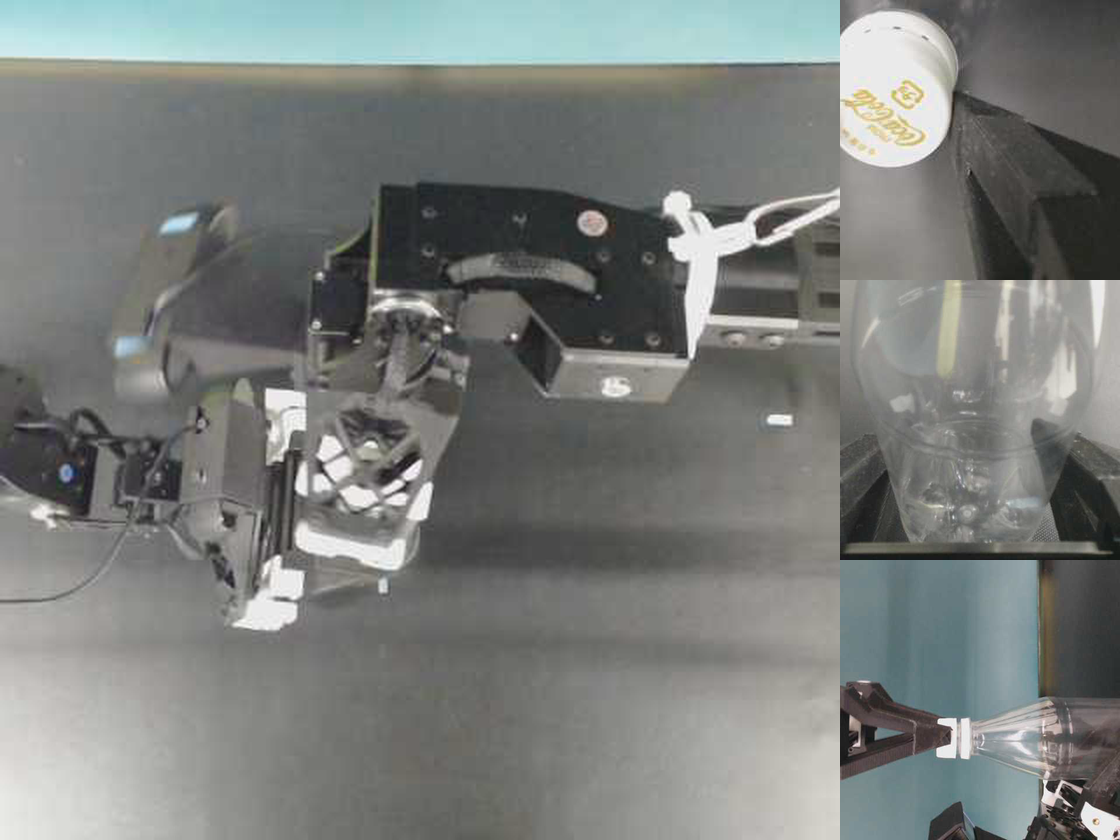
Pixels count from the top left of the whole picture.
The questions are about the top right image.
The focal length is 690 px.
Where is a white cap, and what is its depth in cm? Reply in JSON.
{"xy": [890, 99], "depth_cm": 15.7}
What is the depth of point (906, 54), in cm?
15.5
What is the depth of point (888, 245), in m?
0.45
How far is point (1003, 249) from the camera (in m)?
0.12
